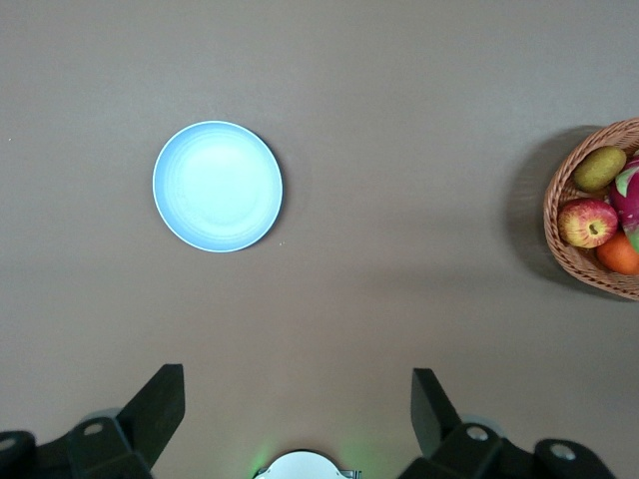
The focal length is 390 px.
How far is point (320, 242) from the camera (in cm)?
63.0
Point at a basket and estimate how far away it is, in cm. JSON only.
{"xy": [559, 250], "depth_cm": 56.3}
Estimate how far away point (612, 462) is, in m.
0.70
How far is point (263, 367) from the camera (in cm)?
67.8
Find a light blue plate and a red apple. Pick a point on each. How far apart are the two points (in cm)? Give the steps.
Light blue plate: at (218, 186), depth ≈ 60.9 cm
Red apple: at (588, 223), depth ≈ 53.9 cm
Gap across the image ≈ 54.2 cm
Depth gap = 60.9 - 53.9 = 7.0 cm
Distance = √(gap across the image² + depth gap²) = √(54.2² + 7.0²) = 54.7 cm
